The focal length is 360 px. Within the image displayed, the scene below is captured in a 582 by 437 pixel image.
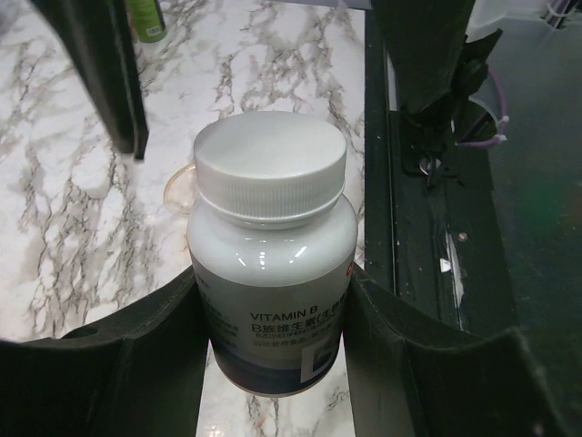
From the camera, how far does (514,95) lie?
0.523 m

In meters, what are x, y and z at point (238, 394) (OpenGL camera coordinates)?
(-0.050, -0.156, -0.322)

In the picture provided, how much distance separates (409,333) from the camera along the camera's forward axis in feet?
0.241

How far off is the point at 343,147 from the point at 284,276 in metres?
0.034

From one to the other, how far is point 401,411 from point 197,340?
0.072m

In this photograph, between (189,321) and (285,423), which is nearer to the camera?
(189,321)

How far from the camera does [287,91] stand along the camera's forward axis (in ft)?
1.675

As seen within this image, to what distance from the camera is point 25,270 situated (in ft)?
1.205

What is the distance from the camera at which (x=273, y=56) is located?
1.789 ft

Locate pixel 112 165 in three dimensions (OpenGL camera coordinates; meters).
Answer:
(-0.223, 0.071, -0.435)

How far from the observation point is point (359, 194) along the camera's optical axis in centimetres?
43.0

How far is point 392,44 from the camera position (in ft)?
0.375

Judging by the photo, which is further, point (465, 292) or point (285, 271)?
point (465, 292)

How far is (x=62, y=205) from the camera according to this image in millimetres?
406

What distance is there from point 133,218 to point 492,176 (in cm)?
44.1

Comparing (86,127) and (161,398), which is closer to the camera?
(161,398)

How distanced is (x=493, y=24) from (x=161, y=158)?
389 millimetres
